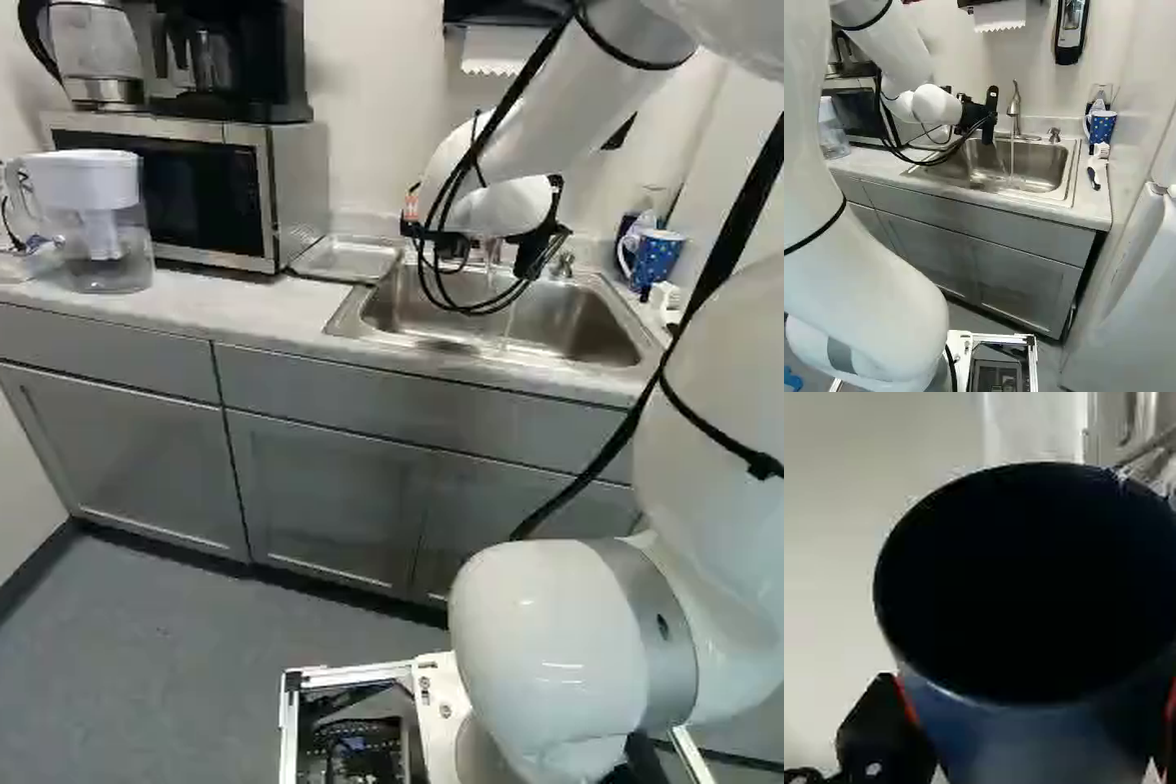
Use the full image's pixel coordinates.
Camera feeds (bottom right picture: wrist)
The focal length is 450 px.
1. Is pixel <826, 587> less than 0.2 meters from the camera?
nope
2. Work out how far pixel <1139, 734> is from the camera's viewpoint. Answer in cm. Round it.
Approximately 10 centimeters.
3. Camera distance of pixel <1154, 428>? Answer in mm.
304 millimeters, roughly.
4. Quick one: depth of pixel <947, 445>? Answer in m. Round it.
0.45 meters, roughly.
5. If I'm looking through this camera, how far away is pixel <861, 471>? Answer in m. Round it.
Around 0.44 meters.
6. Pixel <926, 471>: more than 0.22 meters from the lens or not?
yep
